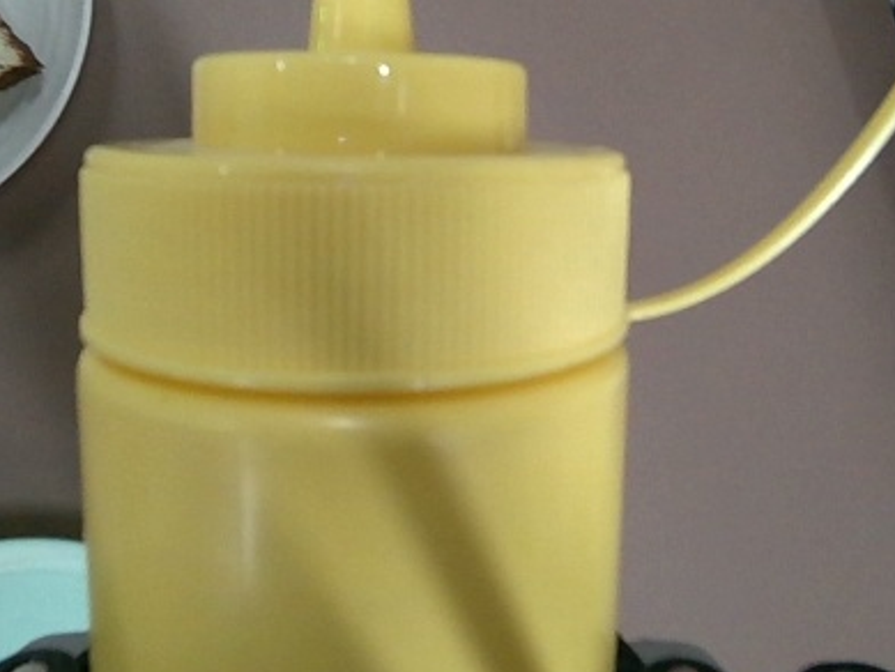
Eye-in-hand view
**how far to the yellow squeeze bottle from the fingertips
Report lengths in meters. Number only.**
0.110

